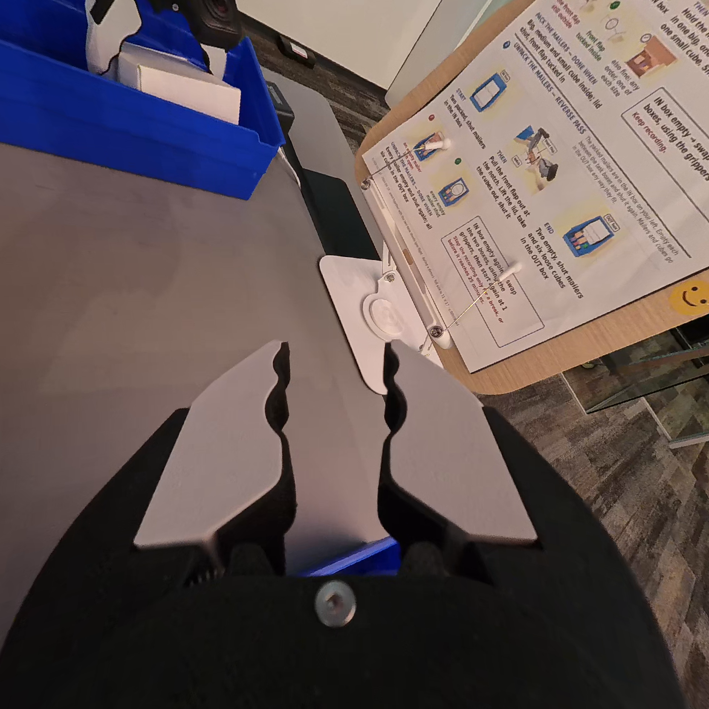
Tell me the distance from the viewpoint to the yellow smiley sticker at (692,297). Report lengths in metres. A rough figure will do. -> Maybe 0.26 metres.
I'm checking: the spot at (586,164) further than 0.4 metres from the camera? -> no
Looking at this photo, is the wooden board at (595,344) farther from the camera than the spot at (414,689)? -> yes
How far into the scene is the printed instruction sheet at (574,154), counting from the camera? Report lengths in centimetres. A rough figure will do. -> Looks like 31 centimetres.
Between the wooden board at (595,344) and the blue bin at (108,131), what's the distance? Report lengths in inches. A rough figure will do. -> Straight line: 20 inches.
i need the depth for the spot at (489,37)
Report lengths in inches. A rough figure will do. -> Depth: 14 inches.
